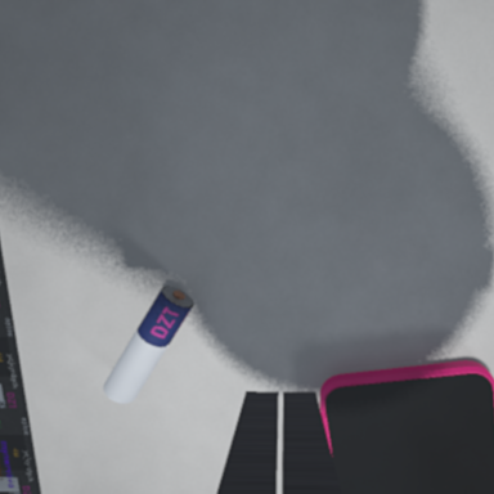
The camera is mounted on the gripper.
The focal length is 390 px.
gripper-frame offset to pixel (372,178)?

Approximately 3.4 cm right, 3.6 cm up and 8.1 cm forward.

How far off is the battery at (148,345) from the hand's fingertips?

8.6 cm, roughly.

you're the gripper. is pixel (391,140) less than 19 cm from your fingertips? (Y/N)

Y.

